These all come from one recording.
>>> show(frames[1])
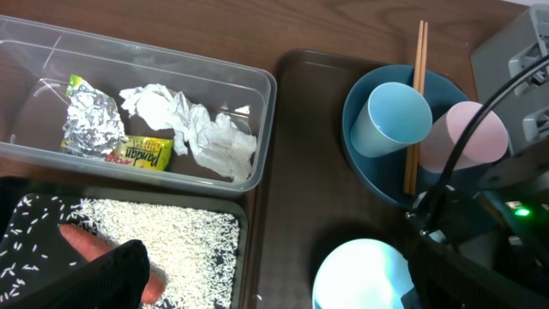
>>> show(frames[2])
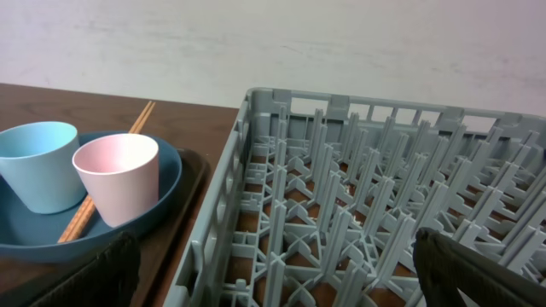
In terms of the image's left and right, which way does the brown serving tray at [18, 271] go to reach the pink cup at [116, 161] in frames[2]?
right
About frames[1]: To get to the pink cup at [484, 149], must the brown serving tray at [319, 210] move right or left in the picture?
right
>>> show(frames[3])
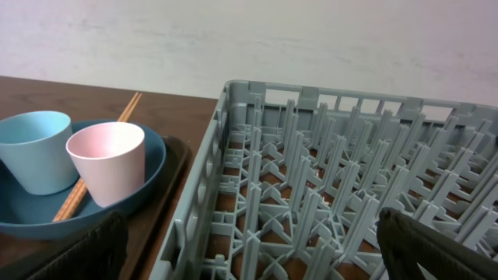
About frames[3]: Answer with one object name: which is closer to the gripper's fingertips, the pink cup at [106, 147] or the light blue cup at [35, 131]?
pink cup
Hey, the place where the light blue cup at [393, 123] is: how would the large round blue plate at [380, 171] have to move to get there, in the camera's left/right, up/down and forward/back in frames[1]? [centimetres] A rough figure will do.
right by 1 / up by 6 / back by 2
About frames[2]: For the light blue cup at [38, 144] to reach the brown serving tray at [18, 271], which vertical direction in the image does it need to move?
down
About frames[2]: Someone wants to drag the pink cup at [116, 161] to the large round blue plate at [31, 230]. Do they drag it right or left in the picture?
left
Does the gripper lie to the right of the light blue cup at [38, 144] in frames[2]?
Yep
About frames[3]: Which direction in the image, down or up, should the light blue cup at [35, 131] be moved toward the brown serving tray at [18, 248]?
down
